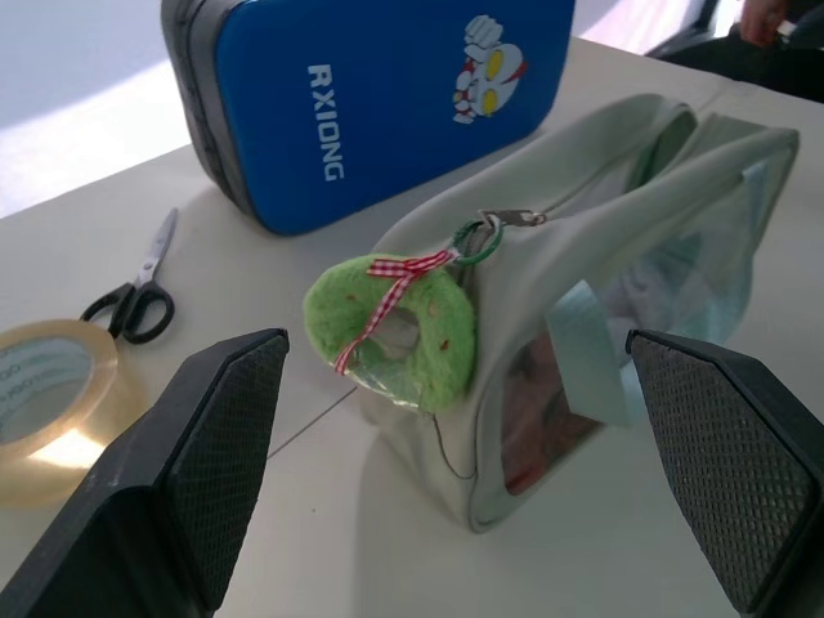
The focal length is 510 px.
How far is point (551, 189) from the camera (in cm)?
24.0
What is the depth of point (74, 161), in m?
0.592
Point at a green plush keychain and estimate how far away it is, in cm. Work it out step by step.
Pixel: (390, 318)
Edges: (311, 287), (474, 321)
Apparent span = √((474 - 311)² + (321 - 287)²) = 167 px
Physical span ≈ 6.6 cm
Distance from the camera = focal length · physical span / apparent span = 510 · 6.6 / 167 = 20.2 cm
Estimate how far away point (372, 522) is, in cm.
26.8
